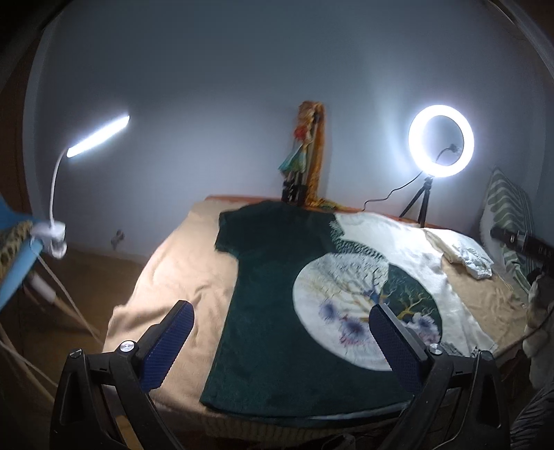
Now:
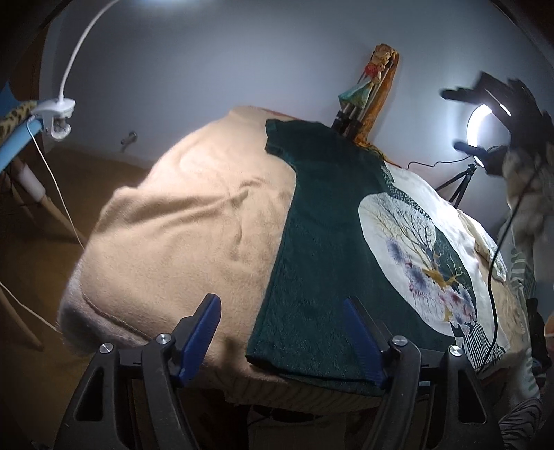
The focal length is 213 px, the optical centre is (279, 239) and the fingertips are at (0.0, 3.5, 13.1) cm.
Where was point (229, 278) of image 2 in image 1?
[191, 359]
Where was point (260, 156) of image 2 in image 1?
[212, 256]
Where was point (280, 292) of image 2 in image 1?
[221, 364]
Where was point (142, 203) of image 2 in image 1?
[132, 316]
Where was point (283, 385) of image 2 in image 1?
[228, 420]
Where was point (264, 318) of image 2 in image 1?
[210, 380]
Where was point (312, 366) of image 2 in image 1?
[243, 407]
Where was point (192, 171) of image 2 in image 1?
[162, 283]
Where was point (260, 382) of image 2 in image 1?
[214, 418]
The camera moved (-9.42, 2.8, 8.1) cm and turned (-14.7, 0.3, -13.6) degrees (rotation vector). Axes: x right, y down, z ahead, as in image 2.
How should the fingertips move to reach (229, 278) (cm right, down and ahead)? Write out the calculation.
Same point in image 1: (191, 359)
Lens distortion: too large to triangulate
Depth ≈ 15.1 cm
Right of the camera ≈ -3.7 cm
Down from the camera ≈ 2.9 cm
Offset = (right, down, depth) − fingertips = (-3.7, 2.9, 15.1) − (0.0, 3.5, 13.1) = (-3.7, -0.6, 2.0) cm
Between the fingers? no
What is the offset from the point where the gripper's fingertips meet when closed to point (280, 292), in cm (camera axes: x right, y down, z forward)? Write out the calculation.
Same point in image 1: (221, 364)
Lens distortion: too large to triangulate
Depth ≈ 15.5 cm
Right of the camera = (x − centre x) × depth ÷ focal length = (280 − 279) × 15.5 ÷ 213 = 0.1 cm
Down from the camera = (y − centre y) × depth ÷ focal length = (292 − 239) × 15.5 ÷ 213 = 3.9 cm
Offset = (right, down, depth) − fingertips = (0.1, 3.9, 15.5) − (0.0, 3.5, 13.1) = (0.1, 0.4, 2.4) cm
Between the fingers? no
